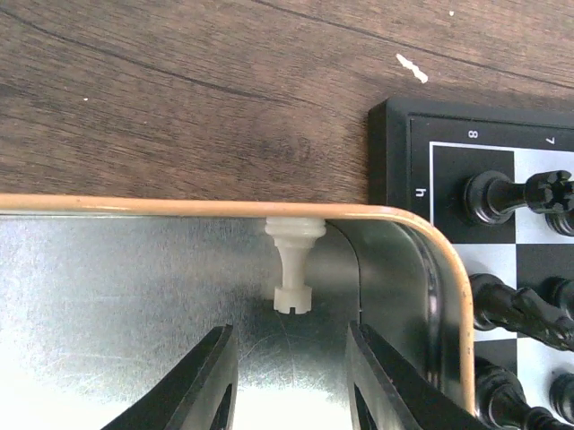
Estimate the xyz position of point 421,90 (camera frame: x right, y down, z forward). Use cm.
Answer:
(4.9, -4.7, 13.0)

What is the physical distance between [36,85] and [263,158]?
7.0 centimetres

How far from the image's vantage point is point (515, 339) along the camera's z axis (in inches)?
4.58

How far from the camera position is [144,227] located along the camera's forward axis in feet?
0.348

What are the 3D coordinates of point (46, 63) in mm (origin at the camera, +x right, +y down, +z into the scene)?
(-73, -46, 103)

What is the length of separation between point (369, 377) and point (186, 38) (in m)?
0.111

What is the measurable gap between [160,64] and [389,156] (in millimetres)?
78

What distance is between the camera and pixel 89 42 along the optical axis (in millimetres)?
106

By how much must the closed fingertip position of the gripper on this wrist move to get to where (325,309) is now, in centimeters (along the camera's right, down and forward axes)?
(1.1, -0.4, 2.2)

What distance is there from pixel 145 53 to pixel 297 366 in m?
0.112

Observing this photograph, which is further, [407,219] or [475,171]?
[475,171]

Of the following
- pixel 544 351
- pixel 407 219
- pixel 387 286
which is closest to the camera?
pixel 407 219

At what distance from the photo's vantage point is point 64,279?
0.102 metres

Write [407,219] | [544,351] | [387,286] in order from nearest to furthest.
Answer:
[407,219] < [387,286] < [544,351]

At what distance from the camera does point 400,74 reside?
12.8 centimetres

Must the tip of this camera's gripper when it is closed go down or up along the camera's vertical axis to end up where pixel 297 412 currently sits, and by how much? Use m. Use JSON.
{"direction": "down", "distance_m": 0.030}

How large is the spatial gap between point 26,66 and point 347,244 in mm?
112

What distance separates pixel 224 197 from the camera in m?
0.113

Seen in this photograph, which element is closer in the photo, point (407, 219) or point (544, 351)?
point (407, 219)

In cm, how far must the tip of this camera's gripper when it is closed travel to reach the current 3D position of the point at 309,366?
2.7

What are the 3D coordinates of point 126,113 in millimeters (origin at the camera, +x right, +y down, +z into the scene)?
(-51, -32, 108)

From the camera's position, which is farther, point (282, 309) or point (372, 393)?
point (282, 309)

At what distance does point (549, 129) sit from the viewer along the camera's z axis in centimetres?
12.3

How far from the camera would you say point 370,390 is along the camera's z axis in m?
0.075

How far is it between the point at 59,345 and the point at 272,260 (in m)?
0.067

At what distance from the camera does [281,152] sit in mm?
118

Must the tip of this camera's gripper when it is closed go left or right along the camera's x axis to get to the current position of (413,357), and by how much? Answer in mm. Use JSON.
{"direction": "right", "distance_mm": 29}
